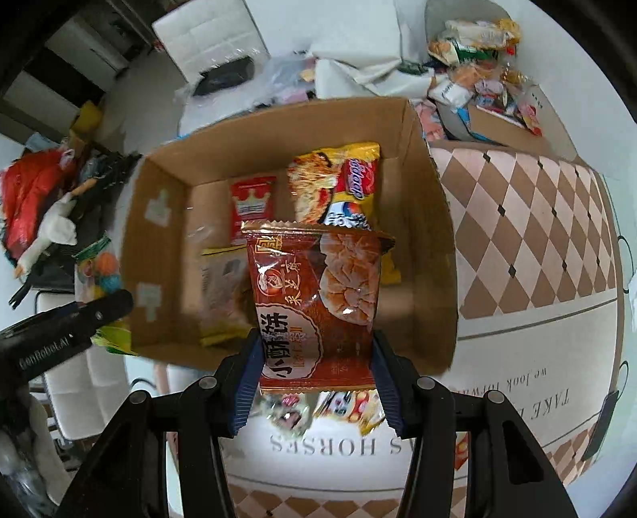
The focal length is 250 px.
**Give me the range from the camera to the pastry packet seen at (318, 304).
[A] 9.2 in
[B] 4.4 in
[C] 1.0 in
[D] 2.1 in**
B

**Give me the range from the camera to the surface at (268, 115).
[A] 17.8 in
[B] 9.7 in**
B

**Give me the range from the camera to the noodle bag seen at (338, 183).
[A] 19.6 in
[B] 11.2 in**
B

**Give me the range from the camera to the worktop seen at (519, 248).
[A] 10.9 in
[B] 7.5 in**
A

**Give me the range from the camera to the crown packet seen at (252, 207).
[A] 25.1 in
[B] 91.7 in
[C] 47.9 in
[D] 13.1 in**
D

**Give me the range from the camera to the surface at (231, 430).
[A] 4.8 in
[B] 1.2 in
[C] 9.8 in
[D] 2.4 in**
D

